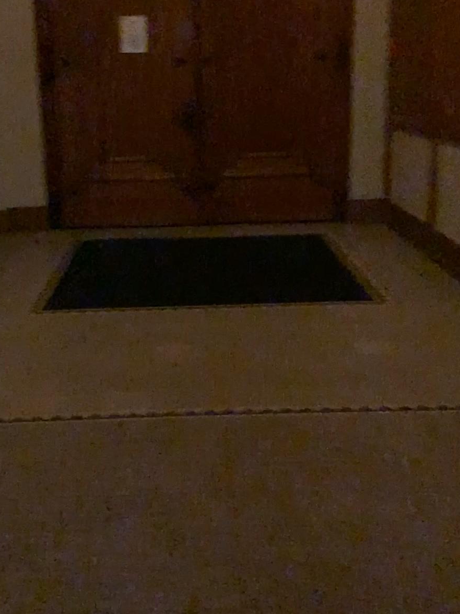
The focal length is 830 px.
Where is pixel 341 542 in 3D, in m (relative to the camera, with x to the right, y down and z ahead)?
(0.33, 0.70, 2.57)

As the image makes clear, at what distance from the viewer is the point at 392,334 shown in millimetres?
4388

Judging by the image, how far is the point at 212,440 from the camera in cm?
323

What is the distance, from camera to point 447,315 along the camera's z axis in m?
4.70

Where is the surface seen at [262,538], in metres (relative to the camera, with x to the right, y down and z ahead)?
(0.10, 0.70, 2.59)

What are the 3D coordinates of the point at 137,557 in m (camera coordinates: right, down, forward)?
(-0.27, 0.73, 2.49)

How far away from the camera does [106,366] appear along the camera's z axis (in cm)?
400

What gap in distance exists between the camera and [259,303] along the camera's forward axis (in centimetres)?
495

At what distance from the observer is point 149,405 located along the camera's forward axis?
356 centimetres

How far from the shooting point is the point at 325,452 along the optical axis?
3126 millimetres

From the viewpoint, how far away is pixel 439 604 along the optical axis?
2.28 meters

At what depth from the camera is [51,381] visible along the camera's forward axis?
3814 millimetres
